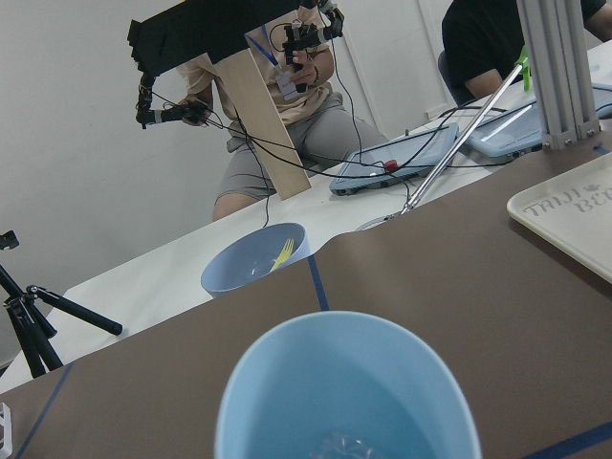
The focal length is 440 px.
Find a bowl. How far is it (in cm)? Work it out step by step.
Location: (247, 260)
Opposite edges: (201, 280), (305, 232)
Apparent size = √((305 − 201)² + (280 − 232)²) = 115 px
Actual size ≈ 19.5 cm
Depth = focal length × actual size ÷ apparent size = 440 × 19.5 ÷ 115 = 74.6 cm
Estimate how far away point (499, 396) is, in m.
0.328
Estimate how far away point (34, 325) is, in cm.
79.6
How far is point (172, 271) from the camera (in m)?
1.122
